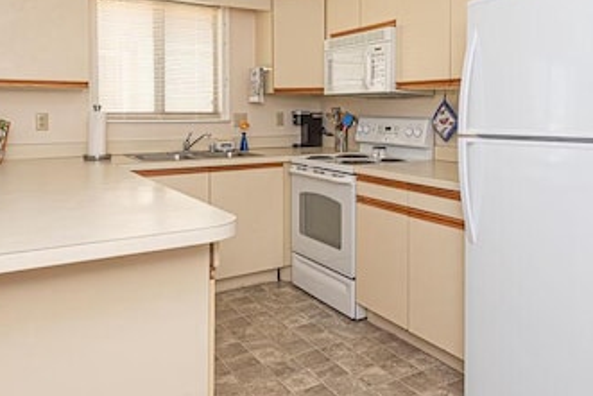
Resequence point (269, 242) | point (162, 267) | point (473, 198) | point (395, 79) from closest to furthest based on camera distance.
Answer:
1. point (162, 267)
2. point (473, 198)
3. point (395, 79)
4. point (269, 242)

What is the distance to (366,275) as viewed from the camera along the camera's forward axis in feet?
10.0

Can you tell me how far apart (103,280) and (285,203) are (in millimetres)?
2355

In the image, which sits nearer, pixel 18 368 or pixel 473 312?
pixel 18 368

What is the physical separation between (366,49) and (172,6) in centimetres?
157

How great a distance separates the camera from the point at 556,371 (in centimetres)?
178

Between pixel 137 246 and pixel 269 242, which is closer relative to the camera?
pixel 137 246

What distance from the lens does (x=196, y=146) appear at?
4054mm

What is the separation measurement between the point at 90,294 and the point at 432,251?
162 cm

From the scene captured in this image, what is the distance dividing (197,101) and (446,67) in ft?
6.80

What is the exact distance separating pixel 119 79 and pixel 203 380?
268 centimetres

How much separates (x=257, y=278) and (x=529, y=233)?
239cm

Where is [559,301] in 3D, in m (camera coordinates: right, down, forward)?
(0.88, 0.34, 1.73)

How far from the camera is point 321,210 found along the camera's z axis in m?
3.43

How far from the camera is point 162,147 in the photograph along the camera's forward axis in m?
3.94

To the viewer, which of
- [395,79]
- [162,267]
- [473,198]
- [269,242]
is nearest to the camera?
[162,267]

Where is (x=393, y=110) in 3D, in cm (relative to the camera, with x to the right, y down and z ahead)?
(68, -62, 357)

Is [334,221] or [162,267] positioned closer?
[162,267]

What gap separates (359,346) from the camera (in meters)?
2.87

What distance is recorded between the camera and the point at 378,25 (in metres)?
3.19

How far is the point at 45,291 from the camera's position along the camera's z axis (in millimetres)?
1440

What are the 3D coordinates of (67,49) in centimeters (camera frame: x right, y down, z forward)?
(-138, -91, 322)

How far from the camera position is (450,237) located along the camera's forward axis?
245 cm
